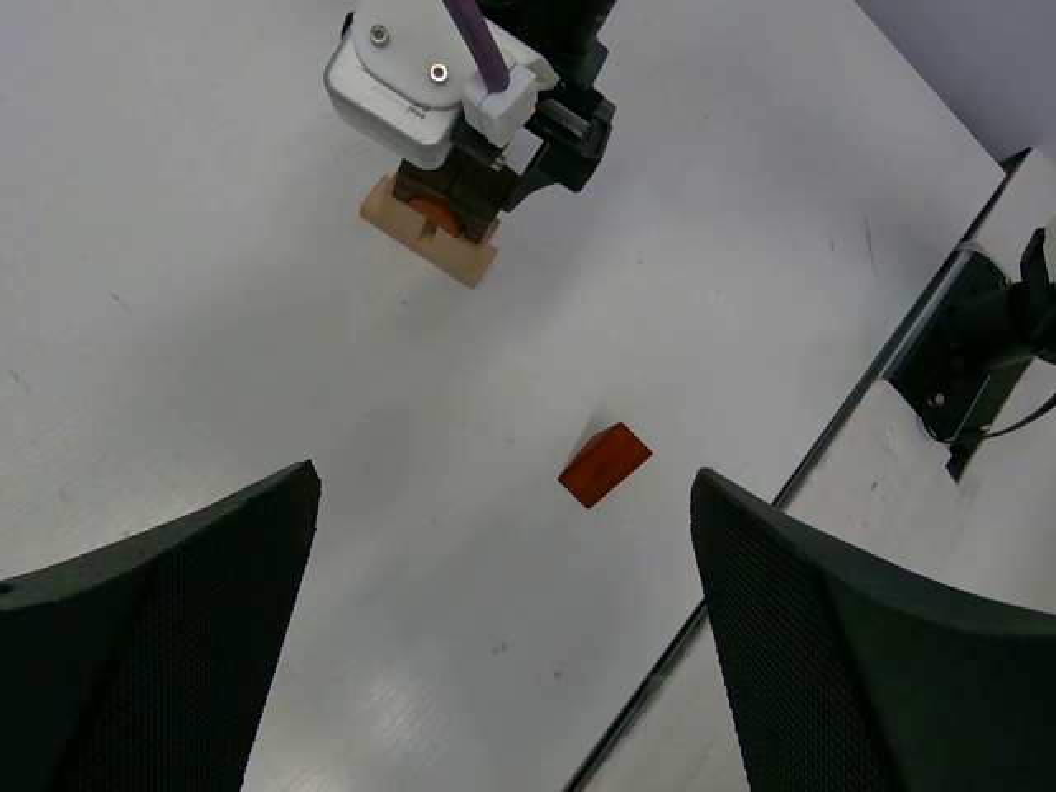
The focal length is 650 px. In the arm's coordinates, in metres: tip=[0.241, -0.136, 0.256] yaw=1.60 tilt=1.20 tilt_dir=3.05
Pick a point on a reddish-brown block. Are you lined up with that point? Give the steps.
Reddish-brown block: pixel (614, 452)
Spot straight below the gripper: (387, 549)
Gap right in the image ≈ 0.134 m
Gap up in the image ≈ 0.062 m
Image right, in the arm's axes = (cos(yaw), sin(yaw)) = (cos(1.60), sin(1.60)) = (-0.029, 1.000)
Image up, in the arm's axes = (-sin(yaw), cos(yaw)) = (-1.000, -0.029)
Move = gap right · image right + gap up · image up = 0.134 · (-0.029, 1.000) + 0.062 · (-1.000, -0.029) = (-0.066, 0.132) m
Target = tip + move = (0.241, -0.136) + (-0.066, 0.132) = (0.175, -0.004) m
Distance to move = √((-0.066)² + 0.132²) = 0.148 m
Lined up (within 0.02 m)? 0.148 ≥ 0.02, so no
